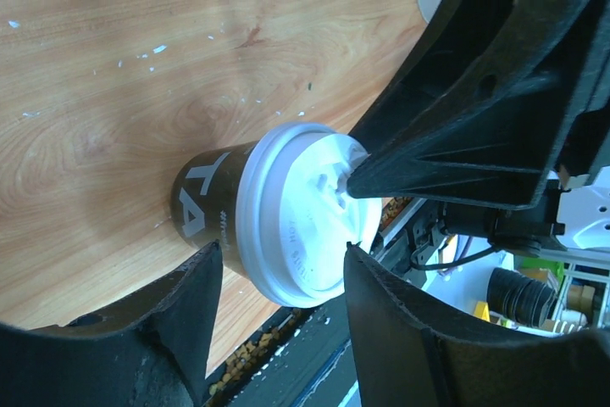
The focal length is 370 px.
### How far to go forward till I'm level with the smooth white plastic lid at x=301, y=218? (Unit: m) Leave out the unit.
0.013

